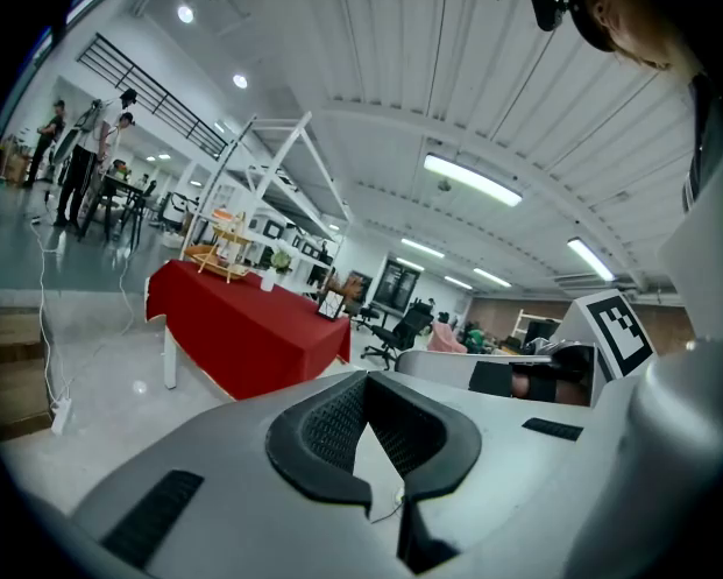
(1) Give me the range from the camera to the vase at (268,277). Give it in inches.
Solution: 33.7 inches
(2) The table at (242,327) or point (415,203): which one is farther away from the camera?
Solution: point (415,203)
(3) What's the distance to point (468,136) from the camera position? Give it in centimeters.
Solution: 125.5 centimeters
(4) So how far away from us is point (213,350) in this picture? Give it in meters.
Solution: 0.504 meters
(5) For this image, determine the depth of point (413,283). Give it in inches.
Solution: 177.6 inches
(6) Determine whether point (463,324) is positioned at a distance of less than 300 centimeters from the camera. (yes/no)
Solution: no
